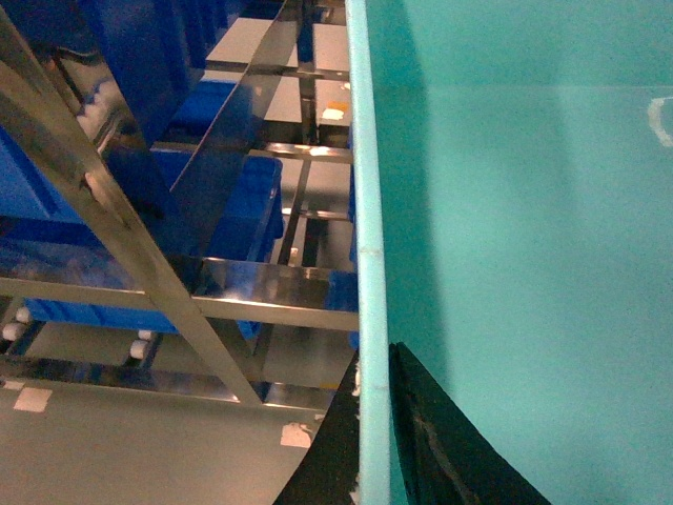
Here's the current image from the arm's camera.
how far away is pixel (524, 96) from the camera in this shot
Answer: about 7.5 inches
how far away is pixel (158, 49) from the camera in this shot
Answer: about 17.3 inches
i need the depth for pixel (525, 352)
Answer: about 6.2 inches
